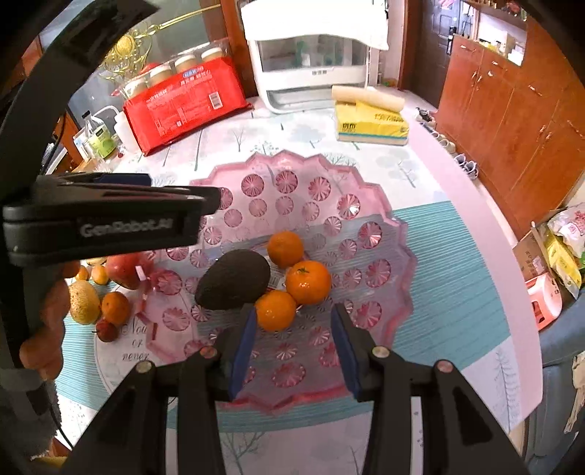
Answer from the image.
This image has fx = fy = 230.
the point at (355, 214) camera range: 23.8 centimeters
range the point at (119, 148) to the point at (110, 268): 53.3 centimeters
camera range to the point at (173, 388): 6.1 centimeters
